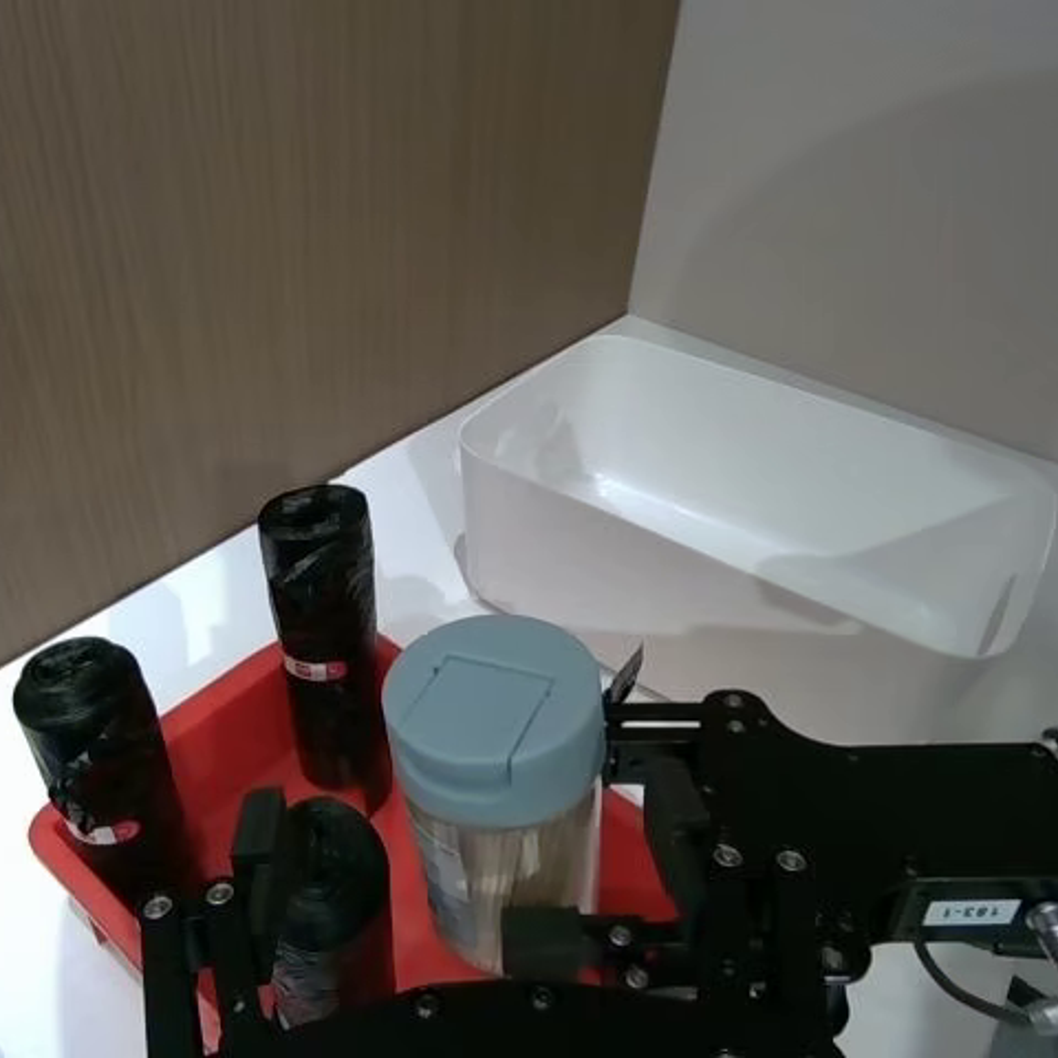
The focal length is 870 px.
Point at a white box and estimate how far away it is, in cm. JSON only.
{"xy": [803, 549], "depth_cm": 58.9}
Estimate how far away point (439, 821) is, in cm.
19.1
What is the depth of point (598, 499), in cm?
63.9
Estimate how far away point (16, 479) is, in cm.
46.5
